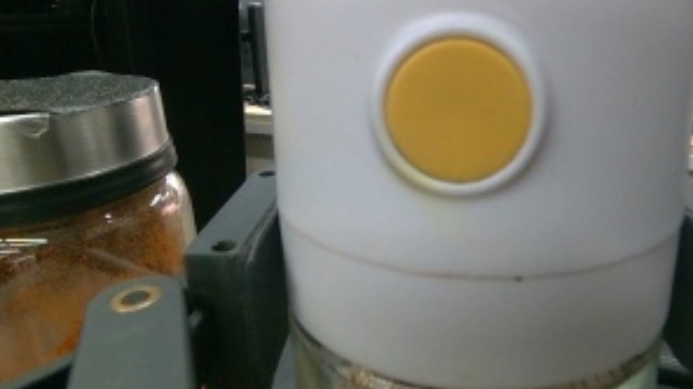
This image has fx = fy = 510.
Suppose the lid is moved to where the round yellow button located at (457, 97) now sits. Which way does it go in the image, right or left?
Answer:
right
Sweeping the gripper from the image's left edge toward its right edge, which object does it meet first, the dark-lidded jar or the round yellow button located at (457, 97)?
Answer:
the dark-lidded jar
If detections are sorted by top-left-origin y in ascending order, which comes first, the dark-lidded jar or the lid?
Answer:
the lid
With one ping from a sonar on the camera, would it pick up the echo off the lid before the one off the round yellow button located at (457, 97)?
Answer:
no
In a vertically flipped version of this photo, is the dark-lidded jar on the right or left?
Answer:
left
